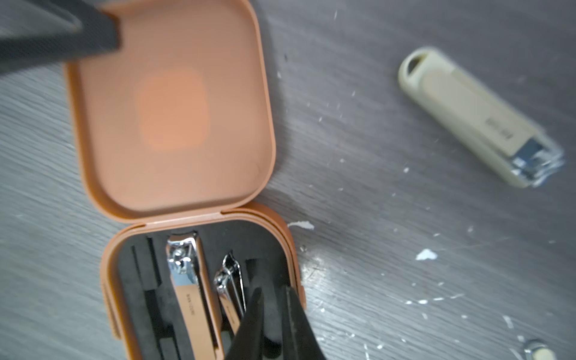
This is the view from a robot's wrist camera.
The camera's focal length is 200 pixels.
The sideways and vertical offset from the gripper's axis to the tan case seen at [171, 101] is 2.4 inches left and 2.9 inches up.
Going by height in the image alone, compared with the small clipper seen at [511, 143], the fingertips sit lower.
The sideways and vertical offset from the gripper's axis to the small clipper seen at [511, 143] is 4.3 inches right and 2.4 inches up.
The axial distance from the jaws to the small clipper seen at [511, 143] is 1.2 inches.
